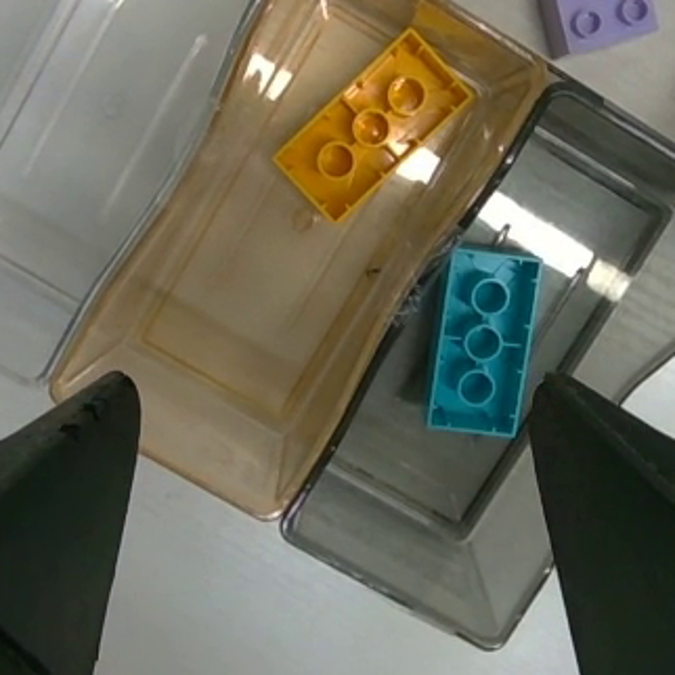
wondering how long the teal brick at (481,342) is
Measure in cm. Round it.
About 7 cm.

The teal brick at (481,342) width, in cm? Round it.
About 3 cm.

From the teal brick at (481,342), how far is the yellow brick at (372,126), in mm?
About 83 mm.

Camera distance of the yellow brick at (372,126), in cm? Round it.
About 28 cm.

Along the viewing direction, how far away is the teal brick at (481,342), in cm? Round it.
About 29 cm.

